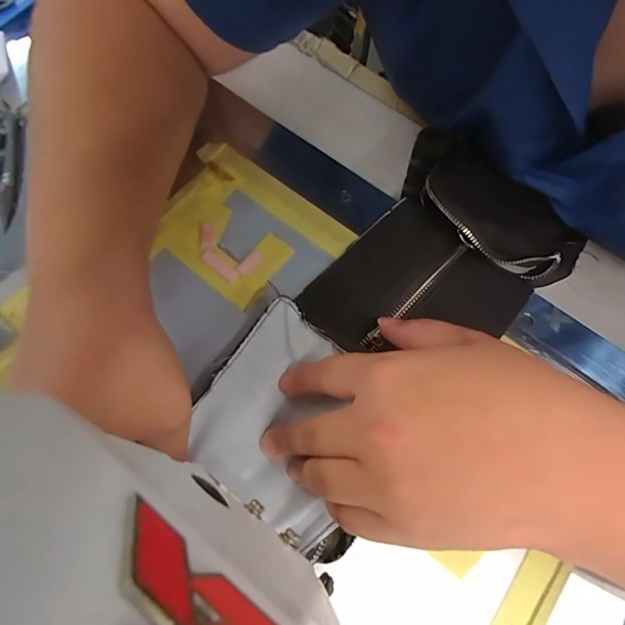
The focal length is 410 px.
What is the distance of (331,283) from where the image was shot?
28.7 centimetres

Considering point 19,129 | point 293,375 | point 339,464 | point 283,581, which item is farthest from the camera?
point 19,129

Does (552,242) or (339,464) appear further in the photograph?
(552,242)

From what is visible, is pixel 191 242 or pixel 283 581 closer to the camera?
pixel 283 581

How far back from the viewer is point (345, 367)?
0.208 meters

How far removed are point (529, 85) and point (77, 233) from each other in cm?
26.5

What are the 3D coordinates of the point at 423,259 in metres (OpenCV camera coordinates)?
(0.079, -0.038, 0.287)

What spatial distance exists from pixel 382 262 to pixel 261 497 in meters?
0.172

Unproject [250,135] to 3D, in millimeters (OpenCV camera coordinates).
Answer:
(-57, -163, 374)

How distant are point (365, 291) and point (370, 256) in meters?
0.028

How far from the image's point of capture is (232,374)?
25.1cm

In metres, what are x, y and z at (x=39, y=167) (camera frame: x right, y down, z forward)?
(-0.143, -0.076, 0.213)

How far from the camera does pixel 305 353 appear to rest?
255 mm

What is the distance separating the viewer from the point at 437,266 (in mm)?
283

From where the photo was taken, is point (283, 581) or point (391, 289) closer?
point (283, 581)

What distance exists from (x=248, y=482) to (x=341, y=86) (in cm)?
34.3

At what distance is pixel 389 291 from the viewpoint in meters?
0.279

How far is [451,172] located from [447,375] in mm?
184

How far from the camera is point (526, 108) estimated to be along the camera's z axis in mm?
254

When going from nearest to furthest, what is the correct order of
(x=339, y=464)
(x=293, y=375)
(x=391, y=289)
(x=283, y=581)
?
(x=283, y=581) → (x=339, y=464) → (x=293, y=375) → (x=391, y=289)

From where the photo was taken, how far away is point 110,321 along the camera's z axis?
7.48 inches

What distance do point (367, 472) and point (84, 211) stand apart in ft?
0.605

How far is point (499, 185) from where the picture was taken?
304mm
